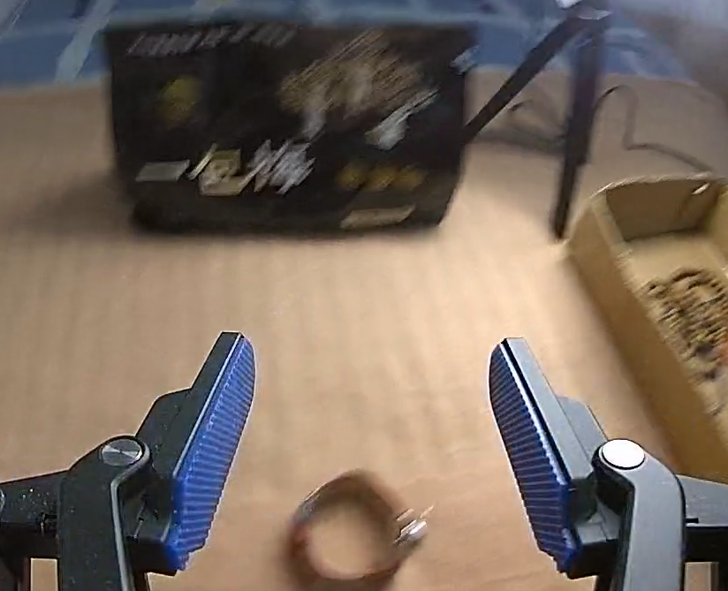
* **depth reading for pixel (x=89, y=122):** 17 inches
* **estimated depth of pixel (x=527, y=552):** 10 inches
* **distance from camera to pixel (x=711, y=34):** 65 inches
